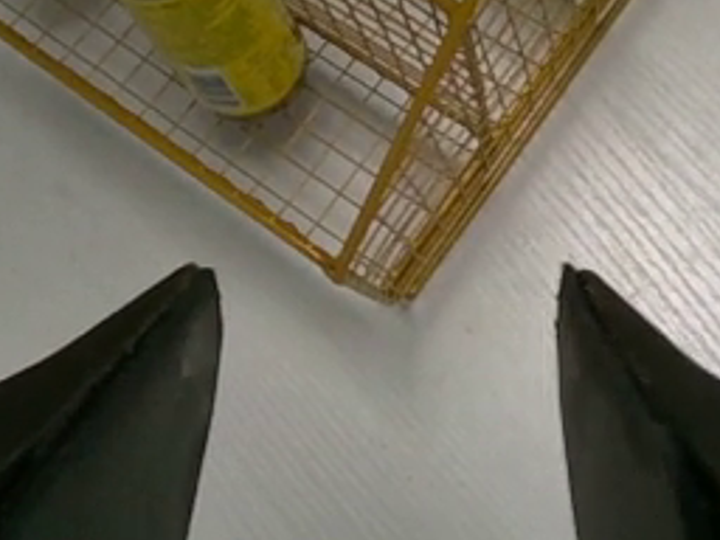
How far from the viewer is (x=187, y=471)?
0.140 meters

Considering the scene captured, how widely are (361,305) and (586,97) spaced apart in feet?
0.381

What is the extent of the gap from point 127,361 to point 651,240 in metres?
0.317

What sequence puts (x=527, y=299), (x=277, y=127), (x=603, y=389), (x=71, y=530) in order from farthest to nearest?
(x=277, y=127), (x=527, y=299), (x=603, y=389), (x=71, y=530)

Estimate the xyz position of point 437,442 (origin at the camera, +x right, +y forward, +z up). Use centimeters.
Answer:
(2.9, 40.5, -6.2)

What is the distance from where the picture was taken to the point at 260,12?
33.5 centimetres

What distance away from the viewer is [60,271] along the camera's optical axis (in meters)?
0.446

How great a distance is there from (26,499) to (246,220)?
0.350 meters

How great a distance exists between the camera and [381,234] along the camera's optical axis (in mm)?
420

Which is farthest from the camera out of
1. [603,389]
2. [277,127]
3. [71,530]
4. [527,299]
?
[277,127]

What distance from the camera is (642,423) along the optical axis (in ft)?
0.315

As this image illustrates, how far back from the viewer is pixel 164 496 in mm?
128

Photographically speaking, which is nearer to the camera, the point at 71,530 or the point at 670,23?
the point at 71,530

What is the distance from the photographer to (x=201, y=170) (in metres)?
0.383

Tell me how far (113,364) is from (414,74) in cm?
33.0

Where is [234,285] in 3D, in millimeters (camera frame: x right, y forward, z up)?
(-47, 430, -5)

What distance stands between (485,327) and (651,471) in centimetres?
31.4

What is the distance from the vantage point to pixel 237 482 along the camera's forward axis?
418mm

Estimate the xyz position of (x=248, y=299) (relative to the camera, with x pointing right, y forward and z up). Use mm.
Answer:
(-42, 428, -11)

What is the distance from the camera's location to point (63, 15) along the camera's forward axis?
46.2 cm

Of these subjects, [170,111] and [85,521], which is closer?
[85,521]

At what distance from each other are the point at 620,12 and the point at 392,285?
0.448 ft

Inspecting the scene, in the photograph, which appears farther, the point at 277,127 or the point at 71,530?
the point at 277,127
